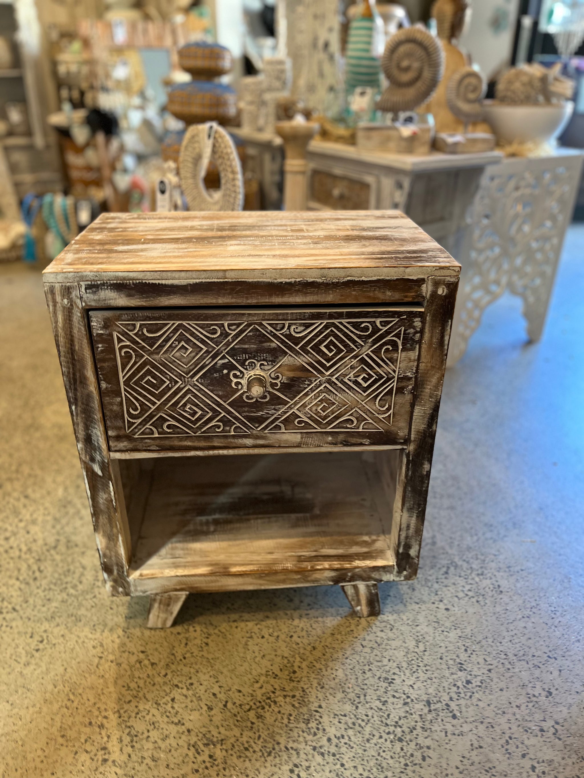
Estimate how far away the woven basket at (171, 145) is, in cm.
203.3
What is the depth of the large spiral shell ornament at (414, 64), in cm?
166.6
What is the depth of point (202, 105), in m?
2.04
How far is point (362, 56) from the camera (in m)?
1.83
